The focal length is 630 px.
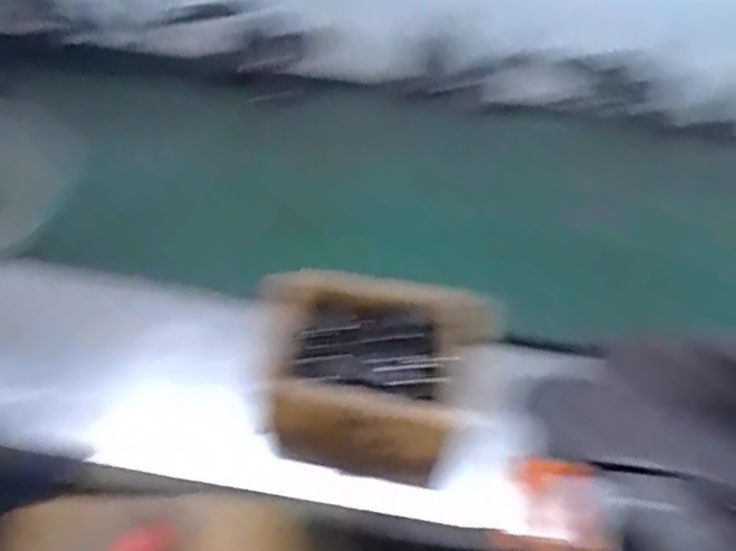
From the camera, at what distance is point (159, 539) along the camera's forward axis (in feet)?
1.288

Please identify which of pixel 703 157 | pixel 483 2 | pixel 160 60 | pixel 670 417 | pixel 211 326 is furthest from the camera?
pixel 483 2

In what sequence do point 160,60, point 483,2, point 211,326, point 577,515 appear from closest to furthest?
1. point 577,515
2. point 211,326
3. point 160,60
4. point 483,2

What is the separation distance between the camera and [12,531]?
15.79 inches

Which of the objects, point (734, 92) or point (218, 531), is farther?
point (734, 92)

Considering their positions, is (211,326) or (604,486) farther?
(211,326)

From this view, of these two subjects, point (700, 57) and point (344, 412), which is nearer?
point (344, 412)

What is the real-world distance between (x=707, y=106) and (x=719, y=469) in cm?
68.7

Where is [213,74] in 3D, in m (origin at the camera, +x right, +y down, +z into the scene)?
(-0.263, -0.343, 1.054)

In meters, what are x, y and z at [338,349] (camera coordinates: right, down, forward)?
(-0.026, 0.066, 0.562)

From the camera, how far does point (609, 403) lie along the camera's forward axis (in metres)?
0.696

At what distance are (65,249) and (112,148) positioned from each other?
0.478 ft

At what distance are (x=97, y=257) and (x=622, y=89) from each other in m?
0.896

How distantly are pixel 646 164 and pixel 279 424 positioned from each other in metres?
0.844

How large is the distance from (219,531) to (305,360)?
0.168 meters

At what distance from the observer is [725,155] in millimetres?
1094

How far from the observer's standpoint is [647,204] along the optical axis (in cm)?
108.6

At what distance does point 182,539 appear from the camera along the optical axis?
395 mm

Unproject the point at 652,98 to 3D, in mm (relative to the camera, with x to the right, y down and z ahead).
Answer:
(483, -301, 1101)

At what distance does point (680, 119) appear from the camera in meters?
1.095

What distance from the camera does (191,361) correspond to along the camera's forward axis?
2.637 feet

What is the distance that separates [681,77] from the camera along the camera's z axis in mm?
1121

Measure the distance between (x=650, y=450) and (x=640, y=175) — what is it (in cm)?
55.2
